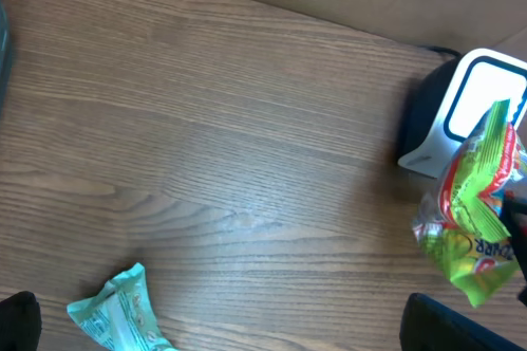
what's the in-plane offset to the green packet at pixel <114, 316> from the tool tip's line
Report lengths in cm. 9.2 cm to the left and 16.8 cm down.
Could you estimate how far the green packet at pixel <114, 316> is from the camera? Report lengths in cm. Approximately 31.3 cm.
